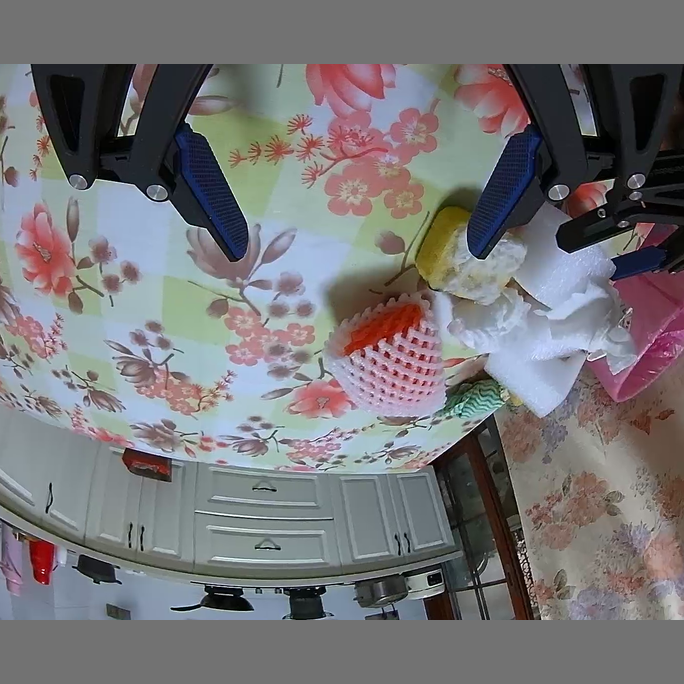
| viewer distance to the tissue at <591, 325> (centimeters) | 17 |
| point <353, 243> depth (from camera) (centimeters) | 19 |
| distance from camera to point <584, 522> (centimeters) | 37 |
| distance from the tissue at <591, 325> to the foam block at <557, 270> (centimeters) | 5 |
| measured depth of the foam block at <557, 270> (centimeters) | 16 |
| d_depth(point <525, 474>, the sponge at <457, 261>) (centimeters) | 38 |
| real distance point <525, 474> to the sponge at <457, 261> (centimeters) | 61 |
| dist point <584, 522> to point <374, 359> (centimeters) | 59 |
